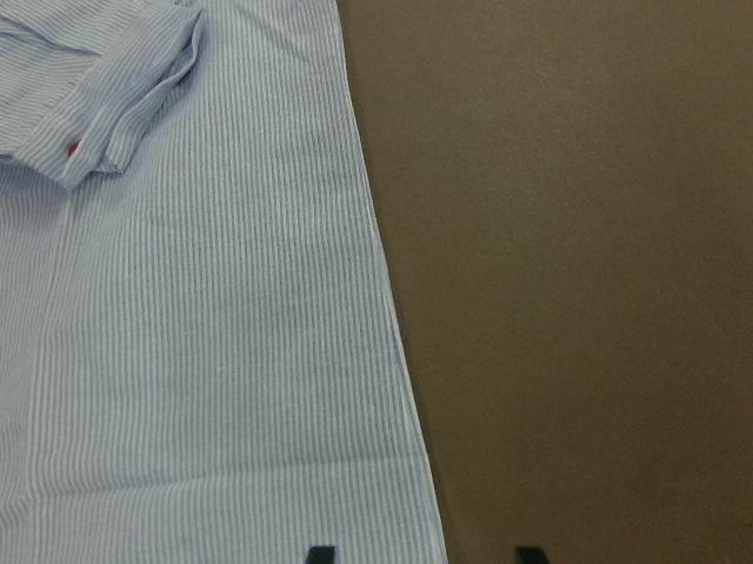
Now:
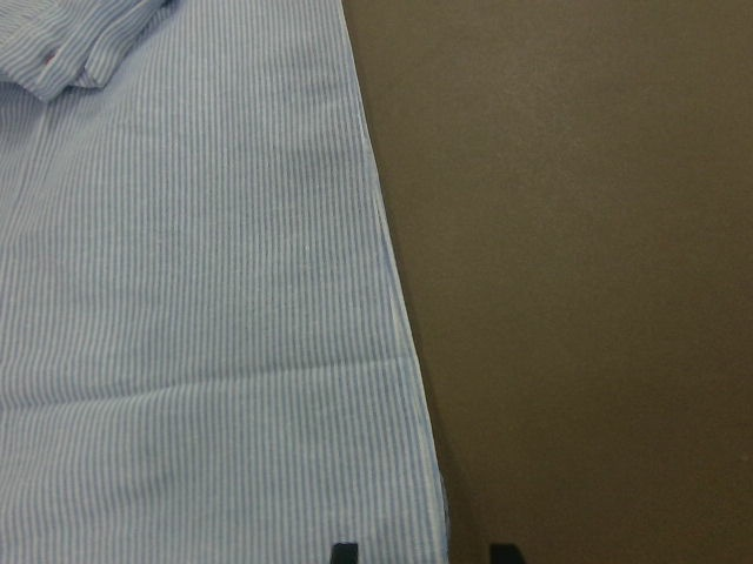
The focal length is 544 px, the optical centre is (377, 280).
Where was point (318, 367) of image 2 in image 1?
[336, 462]
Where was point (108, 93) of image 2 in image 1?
[129, 179]
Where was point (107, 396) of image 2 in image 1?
[144, 485]
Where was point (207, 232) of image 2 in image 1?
[229, 324]
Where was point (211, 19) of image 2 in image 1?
[223, 102]
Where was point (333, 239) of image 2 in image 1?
[347, 334]
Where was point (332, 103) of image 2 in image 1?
[342, 195]
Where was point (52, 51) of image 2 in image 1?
[74, 140]
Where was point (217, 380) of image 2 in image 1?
[244, 472]
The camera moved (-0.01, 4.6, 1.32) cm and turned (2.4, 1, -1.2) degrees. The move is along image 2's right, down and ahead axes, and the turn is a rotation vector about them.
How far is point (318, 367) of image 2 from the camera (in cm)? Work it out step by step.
Match in image 1: (336, 462)
Lens distortion: small
Corrected for the turn = (336, 462) rotated by (-2.4, -1, 1.2) degrees = (322, 487)
Shift in y = 487 - 367 = 120 px
Pixels from centre = 487 - 280 = 207 px
Depth = (focal length * move down - pixels from centre * move ahead) / shift = (544 * 4.6 - 207 * 1.32) / 120 = (2502.4 - 273.24) / 120 = 2229.16 / 120 = 18.6 cm
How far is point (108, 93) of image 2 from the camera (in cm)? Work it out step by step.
Match in image 1: (129, 179)
Lens distortion: small
Corrected for the turn = (129, 179) rotated by (-2.4, -1, 1.2) degrees = (121, 196)
Shift in y = 196 - 93 = 103 px
Pixels from centre = 196 - 280 = -84 px
Depth = (focal length * move down - pixels from centre * move ahead) / shift = (544 * 4.6 - (-84) * 1.32) / 103 = (2502.4 - (-110.88)) / 103 = 2613.28 / 103 = 25.4 cm
